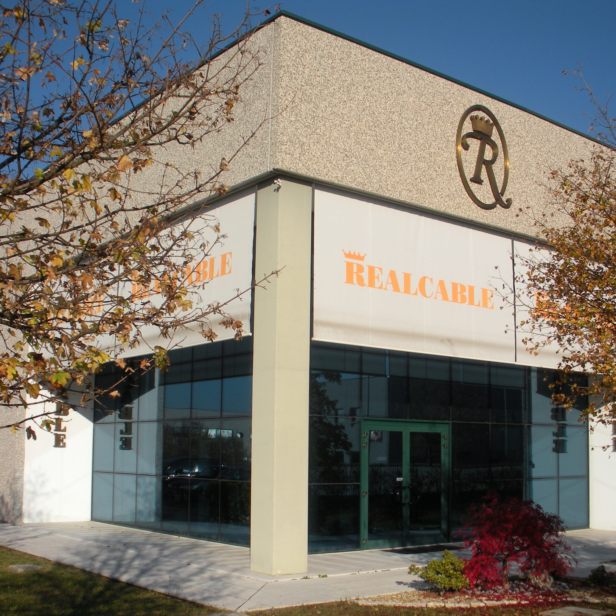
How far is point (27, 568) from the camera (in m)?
11.888
